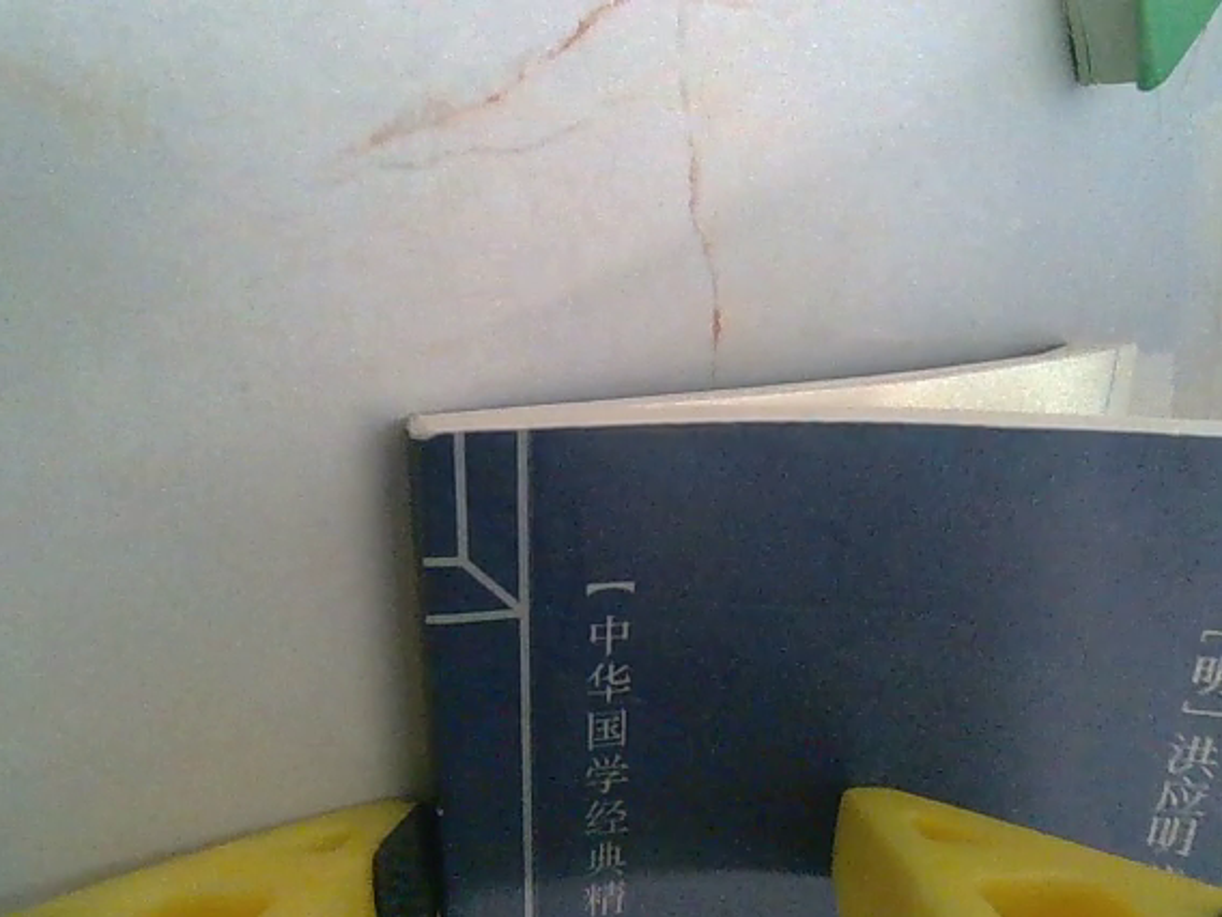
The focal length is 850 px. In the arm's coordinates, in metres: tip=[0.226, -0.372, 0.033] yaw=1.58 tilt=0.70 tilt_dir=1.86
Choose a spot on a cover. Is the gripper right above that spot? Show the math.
Cover: pixel (853, 649)
Going straight down, the gripper lands at: (632, 826)
Offset right in the image: about 0.018 m
Offset up in the image: about 0.021 m
Image right, in the arm's axes = (cos(yaw), sin(yaw)) = (cos(1.58), sin(1.58)) = (-0.009, 1.000)
Image up, in the arm's axes = (-sin(yaw), cos(yaw)) = (-1.000, -0.009)
Move = offset right * image right + offset up * image up = 0.018 * (-0.009, 1.000) + 0.021 * (-1.000, -0.009) = (-0.021, 0.018) m
New position = tip + move = (0.226, -0.372) + (-0.021, 0.018) = (0.205, -0.354) m
Distance to move = sqrt((-0.021)^2 + 0.018^2) = 0.028 m
Lined up (within 0.02 m)? 0.028 >= 0.02, so no
